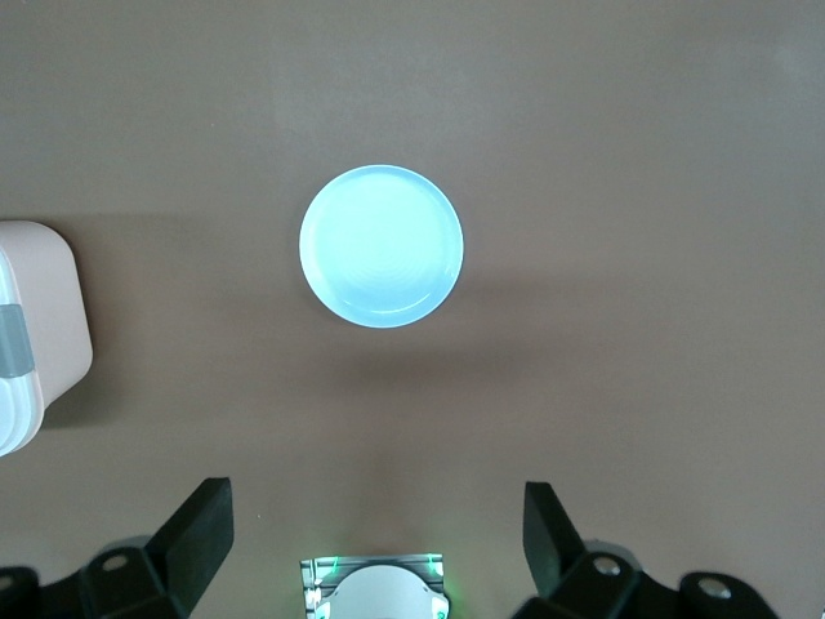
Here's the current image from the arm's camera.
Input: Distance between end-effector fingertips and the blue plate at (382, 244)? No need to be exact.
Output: 436 mm away.
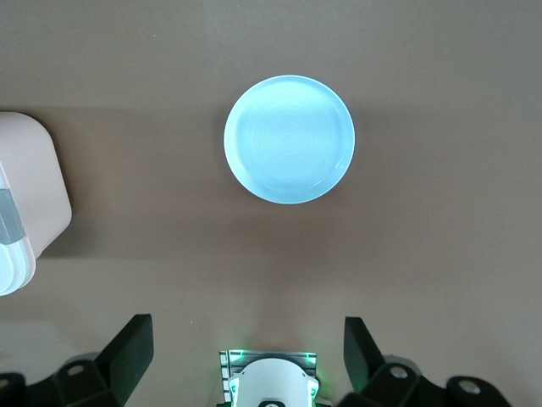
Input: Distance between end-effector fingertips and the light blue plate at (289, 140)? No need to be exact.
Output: 350 mm away.
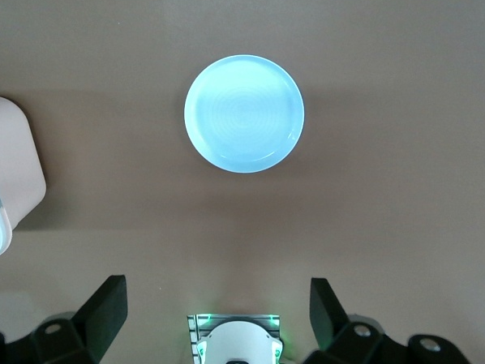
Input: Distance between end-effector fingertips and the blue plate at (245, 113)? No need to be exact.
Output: 365 mm away.
